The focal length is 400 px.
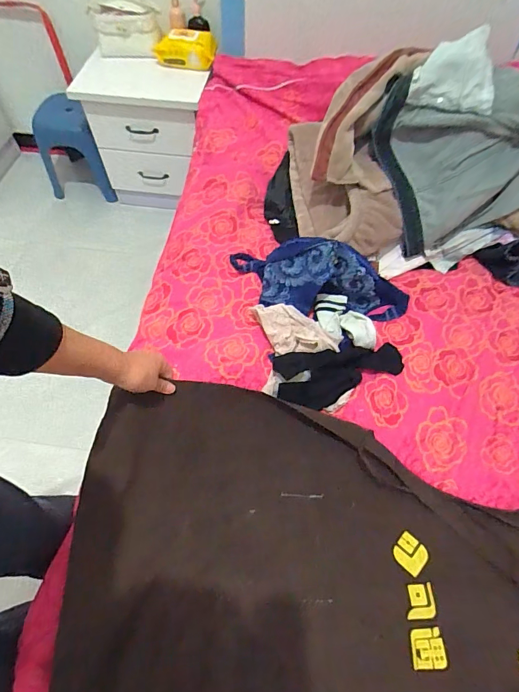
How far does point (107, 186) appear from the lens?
5.781ft

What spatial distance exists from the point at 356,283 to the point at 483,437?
0.381m

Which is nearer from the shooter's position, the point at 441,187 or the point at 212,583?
the point at 212,583

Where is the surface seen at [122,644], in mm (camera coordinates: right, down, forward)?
(-190, 412, 547)

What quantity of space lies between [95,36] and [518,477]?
1825 mm

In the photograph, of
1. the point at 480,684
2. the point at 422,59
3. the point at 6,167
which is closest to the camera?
the point at 480,684

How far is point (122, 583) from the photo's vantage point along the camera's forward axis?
57.5cm

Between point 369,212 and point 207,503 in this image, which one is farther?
point 369,212

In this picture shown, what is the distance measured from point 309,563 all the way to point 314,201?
75.8cm

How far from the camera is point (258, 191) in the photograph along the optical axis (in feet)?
3.460

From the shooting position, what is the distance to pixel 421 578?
0.612m

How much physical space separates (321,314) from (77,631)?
671 mm

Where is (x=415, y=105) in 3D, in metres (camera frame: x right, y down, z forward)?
(0.320, -0.493, 0.811)

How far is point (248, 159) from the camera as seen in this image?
1.089m

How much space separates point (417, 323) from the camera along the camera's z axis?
846 millimetres

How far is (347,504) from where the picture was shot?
0.661 meters

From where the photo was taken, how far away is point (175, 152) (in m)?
1.455

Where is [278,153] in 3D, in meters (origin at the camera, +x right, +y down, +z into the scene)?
(0.055, -0.540, 1.109)

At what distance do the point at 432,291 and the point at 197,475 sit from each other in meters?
0.649

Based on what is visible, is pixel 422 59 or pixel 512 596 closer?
pixel 512 596

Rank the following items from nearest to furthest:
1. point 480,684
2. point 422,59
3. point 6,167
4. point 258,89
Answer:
1. point 480,684
2. point 422,59
3. point 258,89
4. point 6,167

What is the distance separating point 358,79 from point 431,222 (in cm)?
33.3

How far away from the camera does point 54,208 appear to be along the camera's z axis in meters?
1.762
